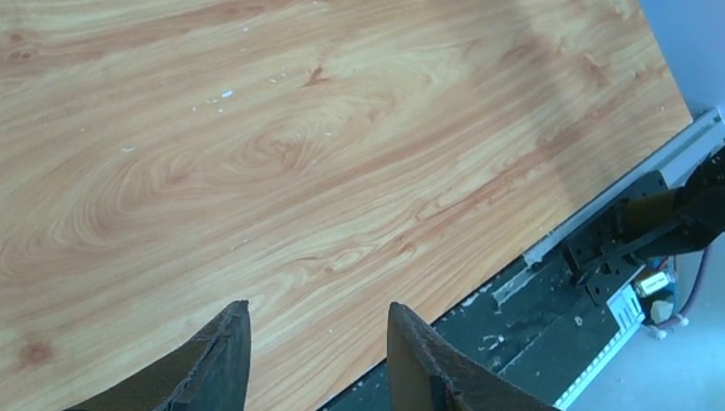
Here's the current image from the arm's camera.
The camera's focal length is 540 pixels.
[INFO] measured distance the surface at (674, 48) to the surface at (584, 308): 43.9 cm
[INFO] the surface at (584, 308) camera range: 50.1 cm
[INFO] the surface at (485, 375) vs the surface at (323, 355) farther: The surface at (323, 355)
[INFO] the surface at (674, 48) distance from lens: 75.2 cm
